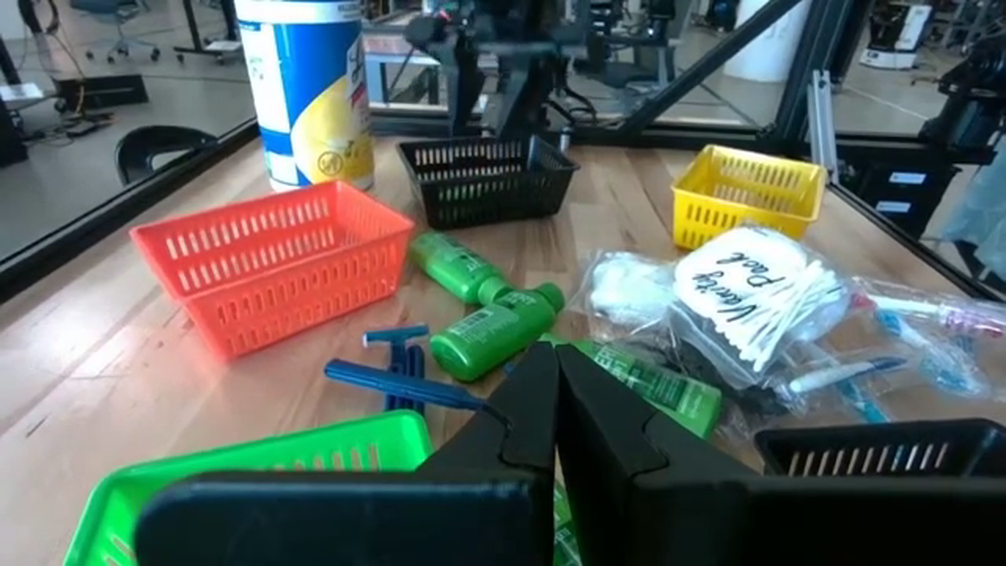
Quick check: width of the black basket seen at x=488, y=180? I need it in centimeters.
14.8
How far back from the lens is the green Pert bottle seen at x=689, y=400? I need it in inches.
10.3
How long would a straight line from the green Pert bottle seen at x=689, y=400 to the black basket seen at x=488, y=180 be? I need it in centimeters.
27.2
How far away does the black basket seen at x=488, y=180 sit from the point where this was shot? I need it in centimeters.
45.6
